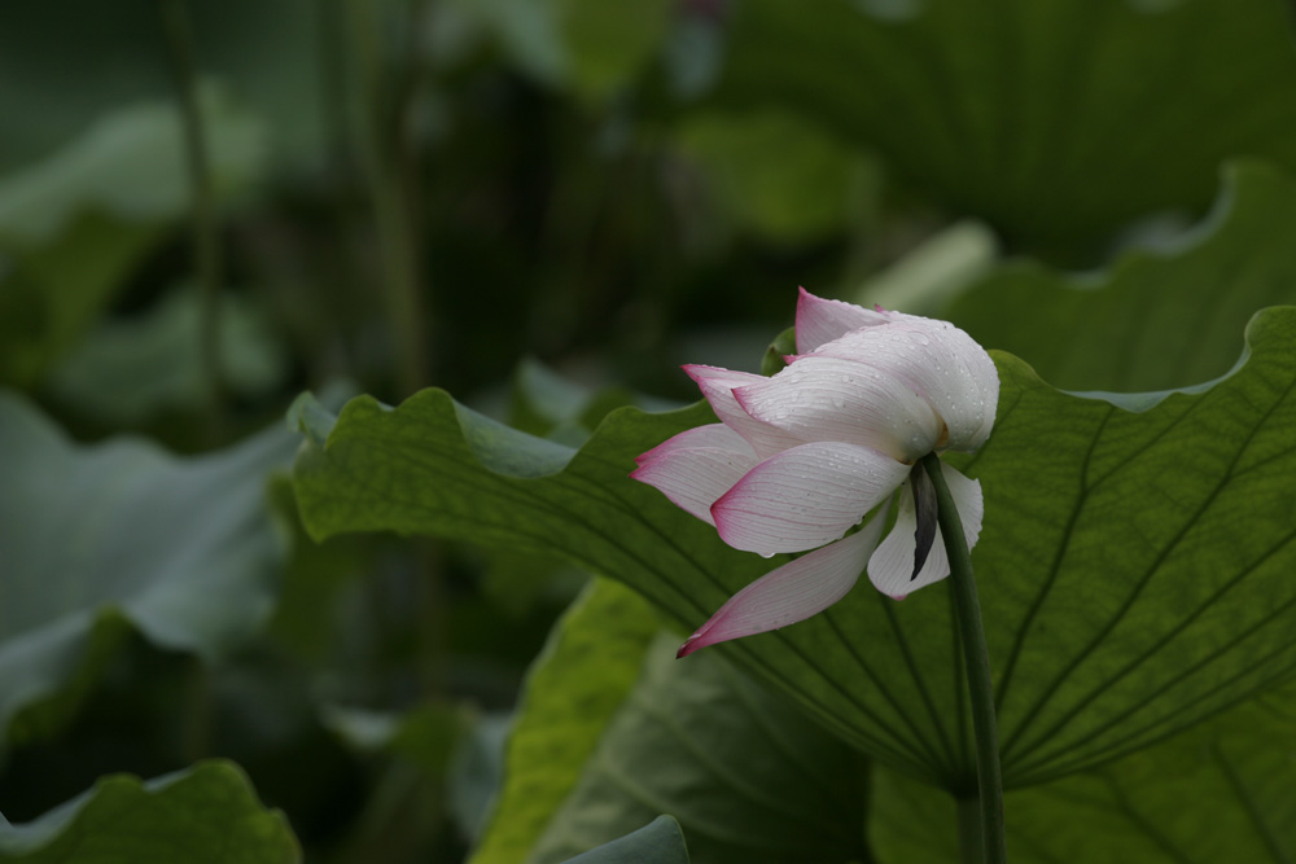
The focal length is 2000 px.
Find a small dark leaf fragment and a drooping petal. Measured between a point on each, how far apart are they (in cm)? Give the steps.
Small dark leaf fragment: at (923, 516), depth ~ 67.9 cm
Drooping petal: at (791, 591), depth ~ 68.2 cm
Difference in the image plane ~ 5.2 cm
Depth difference = 68.2 - 67.9 = 0.3 cm
Distance = sqrt(difference in the image plane**2 + depth difference**2) = sqrt(5.2**2 + 0.3**2) = 5.2 cm
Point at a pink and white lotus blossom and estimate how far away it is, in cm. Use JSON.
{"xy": [831, 460], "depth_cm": 66.4}
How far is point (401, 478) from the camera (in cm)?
83.8
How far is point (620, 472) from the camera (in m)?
0.778
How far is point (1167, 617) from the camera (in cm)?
80.0
